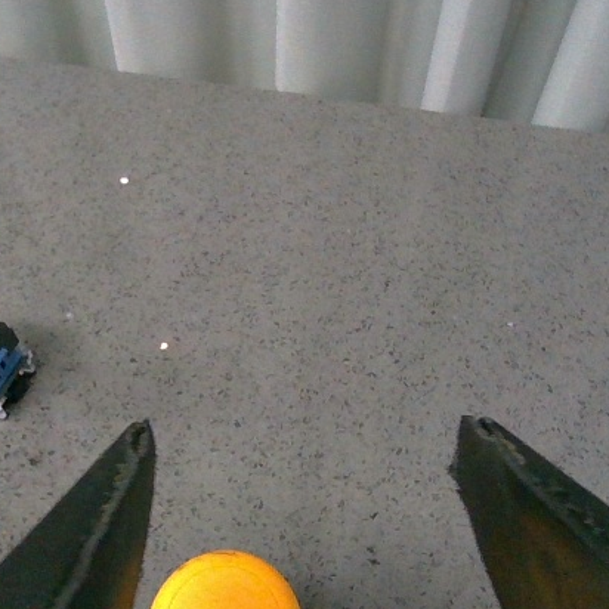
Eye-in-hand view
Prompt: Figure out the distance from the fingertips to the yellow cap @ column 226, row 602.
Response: 6.8 centimetres

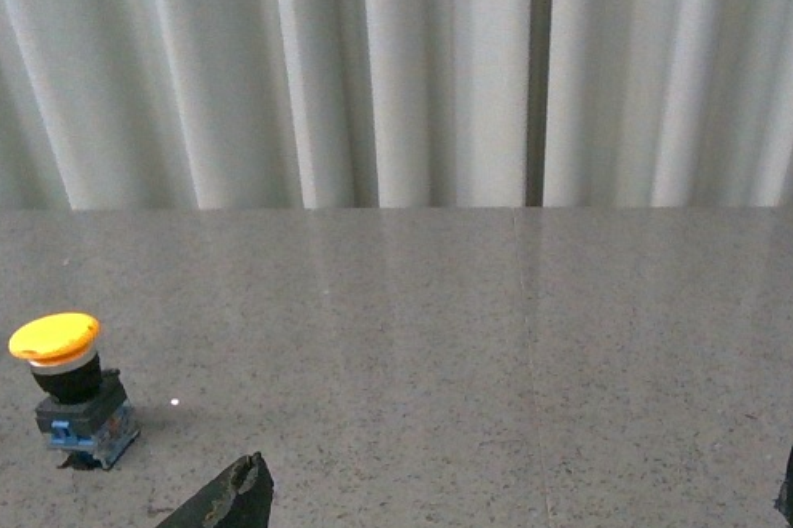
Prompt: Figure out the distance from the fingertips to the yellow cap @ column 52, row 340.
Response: 28.4 centimetres

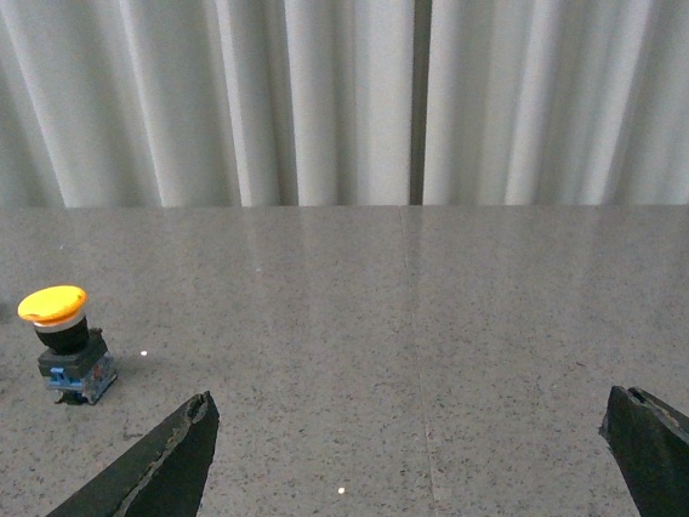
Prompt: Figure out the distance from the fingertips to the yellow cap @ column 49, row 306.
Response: 28.6 centimetres

